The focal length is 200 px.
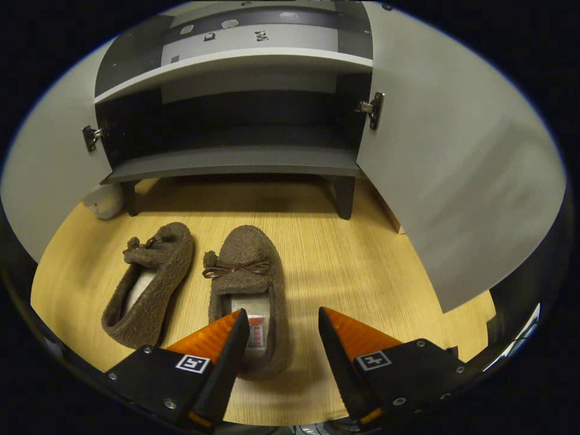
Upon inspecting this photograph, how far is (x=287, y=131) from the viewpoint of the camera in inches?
16.53

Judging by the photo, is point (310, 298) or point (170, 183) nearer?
point (310, 298)

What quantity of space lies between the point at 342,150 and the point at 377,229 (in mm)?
192

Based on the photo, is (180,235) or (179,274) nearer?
(179,274)

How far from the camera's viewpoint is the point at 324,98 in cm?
49.3

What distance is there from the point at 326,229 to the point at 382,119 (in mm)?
244

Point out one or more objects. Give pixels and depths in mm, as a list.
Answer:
- shoe cabinet (230, 160): 284 mm

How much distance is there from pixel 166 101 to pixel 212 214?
1.624 ft

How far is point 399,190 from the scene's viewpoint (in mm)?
191

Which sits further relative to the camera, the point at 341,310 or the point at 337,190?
the point at 337,190

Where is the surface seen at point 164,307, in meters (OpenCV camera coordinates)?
(-0.157, 0.130, 0.180)

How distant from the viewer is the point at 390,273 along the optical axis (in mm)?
288

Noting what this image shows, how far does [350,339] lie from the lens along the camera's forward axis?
8.9 cm

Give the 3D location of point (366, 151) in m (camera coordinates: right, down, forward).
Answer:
(0.116, -0.113, 0.258)

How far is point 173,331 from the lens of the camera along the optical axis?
0.594 ft

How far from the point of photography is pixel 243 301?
193 mm

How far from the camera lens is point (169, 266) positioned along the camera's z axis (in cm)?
20.9

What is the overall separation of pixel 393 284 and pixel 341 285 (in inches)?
3.68
